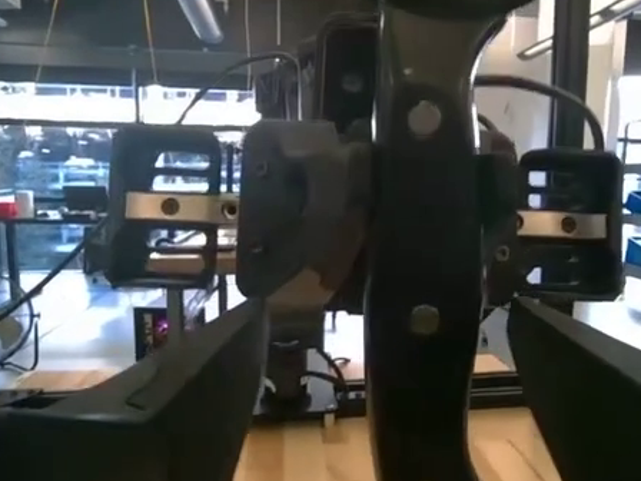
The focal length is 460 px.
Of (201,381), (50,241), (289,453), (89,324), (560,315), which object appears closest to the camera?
(201,381)

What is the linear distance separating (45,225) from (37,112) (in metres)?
0.993

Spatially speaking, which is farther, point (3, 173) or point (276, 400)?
point (3, 173)

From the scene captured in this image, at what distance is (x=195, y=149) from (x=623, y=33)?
4938mm

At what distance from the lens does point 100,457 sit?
48 millimetres

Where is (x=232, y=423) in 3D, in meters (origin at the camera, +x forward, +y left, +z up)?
(0.083, 0.015, -0.032)

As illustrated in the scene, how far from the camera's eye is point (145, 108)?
4134 mm

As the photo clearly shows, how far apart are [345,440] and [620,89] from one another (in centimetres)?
453.0

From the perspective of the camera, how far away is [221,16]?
163.36 inches

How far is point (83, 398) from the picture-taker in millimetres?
63

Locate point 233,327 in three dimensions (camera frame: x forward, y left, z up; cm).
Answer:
(8.7, 1.6, -1.6)

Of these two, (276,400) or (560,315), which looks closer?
(560,315)

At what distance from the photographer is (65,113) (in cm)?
407.7

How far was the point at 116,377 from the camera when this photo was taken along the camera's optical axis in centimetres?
6.9

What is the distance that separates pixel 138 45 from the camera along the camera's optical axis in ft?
13.443

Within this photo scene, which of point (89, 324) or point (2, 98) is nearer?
point (89, 324)

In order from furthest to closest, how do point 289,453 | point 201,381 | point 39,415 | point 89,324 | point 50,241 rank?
point 50,241
point 89,324
point 289,453
point 201,381
point 39,415

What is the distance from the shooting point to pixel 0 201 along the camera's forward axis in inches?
141.40

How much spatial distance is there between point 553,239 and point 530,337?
8.6cm

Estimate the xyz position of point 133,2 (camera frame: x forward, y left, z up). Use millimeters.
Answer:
(4076, 1602, 2054)

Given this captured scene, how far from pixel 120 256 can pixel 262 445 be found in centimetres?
43.5

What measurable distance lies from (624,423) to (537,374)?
25 mm

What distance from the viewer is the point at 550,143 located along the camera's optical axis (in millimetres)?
579
